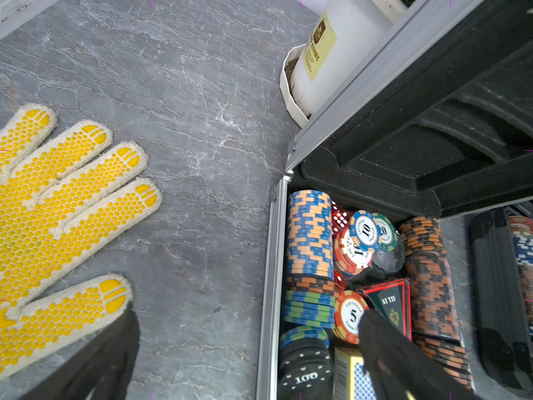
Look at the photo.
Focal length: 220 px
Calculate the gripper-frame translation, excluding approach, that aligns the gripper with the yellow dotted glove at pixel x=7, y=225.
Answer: 16.4 cm to the left, then 0.1 cm up.
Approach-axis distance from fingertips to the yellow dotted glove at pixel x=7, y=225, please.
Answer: 6.9 cm.
